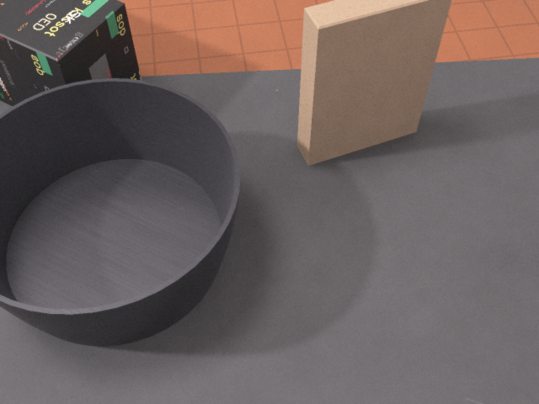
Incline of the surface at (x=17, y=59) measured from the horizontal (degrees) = 90
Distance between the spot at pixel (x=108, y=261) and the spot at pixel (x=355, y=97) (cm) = 14.7
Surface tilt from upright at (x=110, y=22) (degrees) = 1
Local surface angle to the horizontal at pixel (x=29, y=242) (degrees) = 0
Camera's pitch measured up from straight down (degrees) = 36
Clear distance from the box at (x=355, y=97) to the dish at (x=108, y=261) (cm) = 4.7
